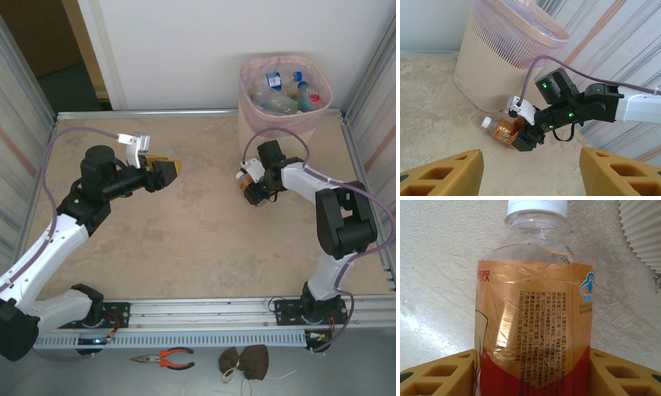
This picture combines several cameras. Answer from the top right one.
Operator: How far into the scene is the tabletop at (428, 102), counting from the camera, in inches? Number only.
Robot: 16.5
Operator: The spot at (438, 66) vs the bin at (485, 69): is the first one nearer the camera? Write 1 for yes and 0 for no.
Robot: 0
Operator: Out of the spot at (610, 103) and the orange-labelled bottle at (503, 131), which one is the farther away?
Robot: orange-labelled bottle at (503, 131)
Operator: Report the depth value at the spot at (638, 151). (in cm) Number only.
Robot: 66.6
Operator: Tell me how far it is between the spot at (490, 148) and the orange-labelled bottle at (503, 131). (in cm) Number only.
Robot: 5.7
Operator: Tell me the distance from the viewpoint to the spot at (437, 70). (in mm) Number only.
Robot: 509
